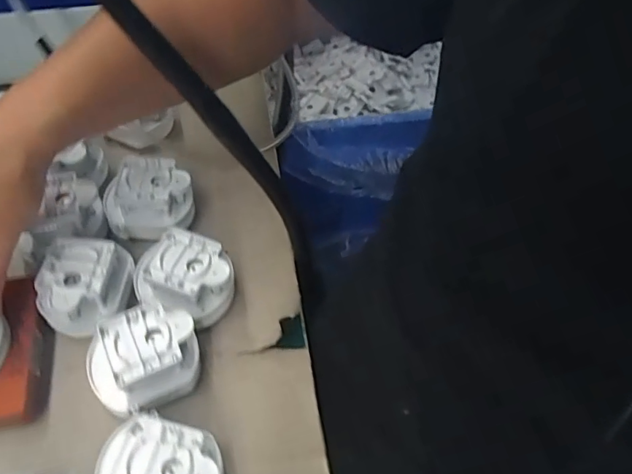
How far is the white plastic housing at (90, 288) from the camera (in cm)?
35.6
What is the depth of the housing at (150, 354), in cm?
32.6
